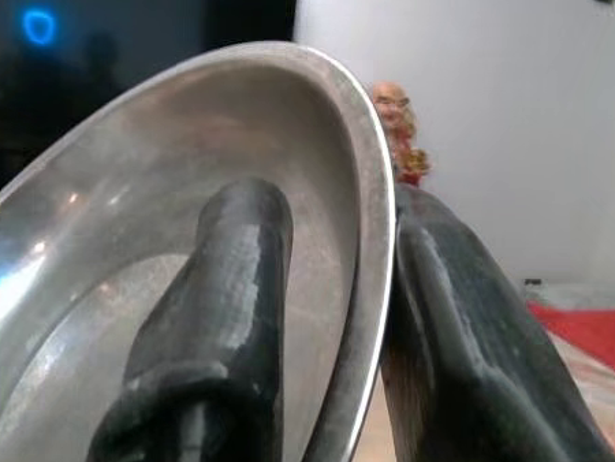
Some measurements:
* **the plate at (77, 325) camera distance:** 18.4 cm.
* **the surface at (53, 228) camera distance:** 20.4 cm.
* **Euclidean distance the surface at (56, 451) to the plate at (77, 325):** 4.3 cm.
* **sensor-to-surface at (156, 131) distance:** 18.7 cm.
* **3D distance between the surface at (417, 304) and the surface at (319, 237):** 5.9 cm.
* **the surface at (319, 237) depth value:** 12.3 cm.
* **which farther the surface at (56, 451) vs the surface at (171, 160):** The surface at (171, 160).
